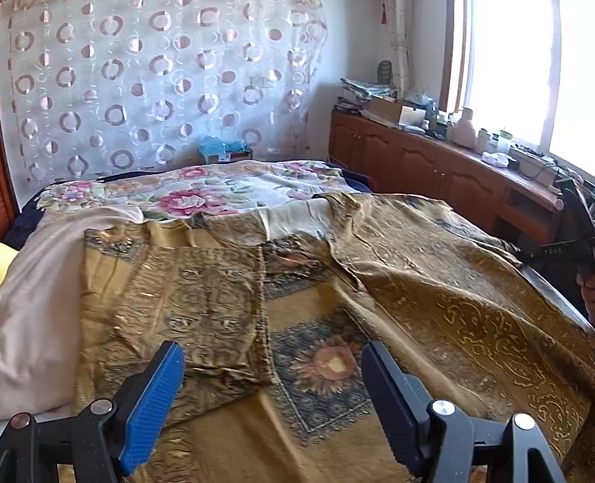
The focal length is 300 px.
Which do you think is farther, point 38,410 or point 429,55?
point 429,55

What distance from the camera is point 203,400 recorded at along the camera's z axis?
173 millimetres

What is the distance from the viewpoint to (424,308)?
26.8 cm

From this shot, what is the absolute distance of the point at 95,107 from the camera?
144.4cm

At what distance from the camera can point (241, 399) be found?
7.06 inches

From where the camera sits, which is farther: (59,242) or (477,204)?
(477,204)

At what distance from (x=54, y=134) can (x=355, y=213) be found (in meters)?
1.960

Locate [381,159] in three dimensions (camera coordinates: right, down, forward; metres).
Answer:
(0.522, -0.511, 1.794)

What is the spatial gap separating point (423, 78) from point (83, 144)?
2242 mm

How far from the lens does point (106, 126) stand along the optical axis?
1.537m

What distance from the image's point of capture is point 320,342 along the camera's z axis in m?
0.230

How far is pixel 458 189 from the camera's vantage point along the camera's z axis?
1321 mm

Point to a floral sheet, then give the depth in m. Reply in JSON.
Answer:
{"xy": [200, 185], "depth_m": 1.177}

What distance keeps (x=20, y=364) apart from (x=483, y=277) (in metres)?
0.483

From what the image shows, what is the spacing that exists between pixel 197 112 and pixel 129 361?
1.920m

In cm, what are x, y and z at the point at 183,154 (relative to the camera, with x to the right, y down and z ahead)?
(-73.6, -58.8, 187.2)

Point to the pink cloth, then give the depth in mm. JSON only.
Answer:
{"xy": [32, 313], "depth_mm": 188}

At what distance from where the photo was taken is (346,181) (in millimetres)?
1383

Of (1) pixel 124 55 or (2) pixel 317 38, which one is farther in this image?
(2) pixel 317 38
